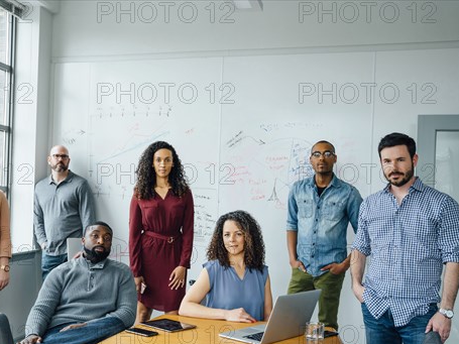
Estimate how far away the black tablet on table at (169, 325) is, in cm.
253.9
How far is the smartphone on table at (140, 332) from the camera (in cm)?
238.1
